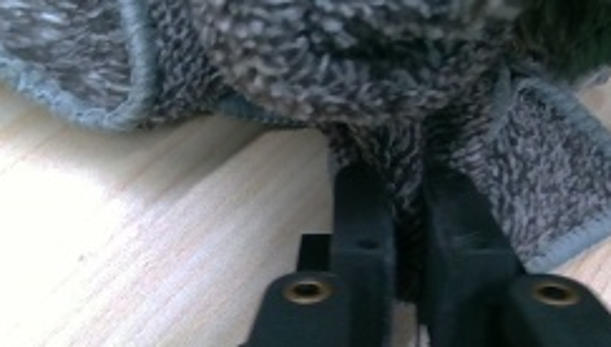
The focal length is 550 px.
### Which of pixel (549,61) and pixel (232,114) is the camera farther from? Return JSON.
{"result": "pixel (232,114)"}

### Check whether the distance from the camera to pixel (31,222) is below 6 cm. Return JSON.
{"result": false}

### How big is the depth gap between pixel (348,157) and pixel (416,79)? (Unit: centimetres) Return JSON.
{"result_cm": 2.3}

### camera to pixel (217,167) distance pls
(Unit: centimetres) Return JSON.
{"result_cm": 11.8}

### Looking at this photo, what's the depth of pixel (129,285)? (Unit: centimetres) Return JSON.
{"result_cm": 10.7}

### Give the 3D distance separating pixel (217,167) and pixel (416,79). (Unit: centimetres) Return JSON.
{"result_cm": 5.6}

